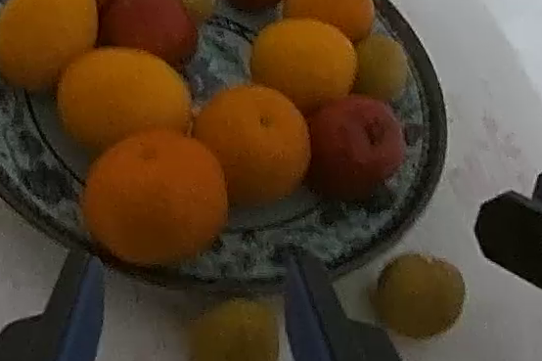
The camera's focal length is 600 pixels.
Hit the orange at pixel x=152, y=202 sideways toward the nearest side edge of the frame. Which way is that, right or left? left
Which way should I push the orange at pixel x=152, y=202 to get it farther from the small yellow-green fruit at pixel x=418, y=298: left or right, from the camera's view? left
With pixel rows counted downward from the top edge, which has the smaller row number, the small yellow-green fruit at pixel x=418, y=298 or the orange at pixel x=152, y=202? the orange
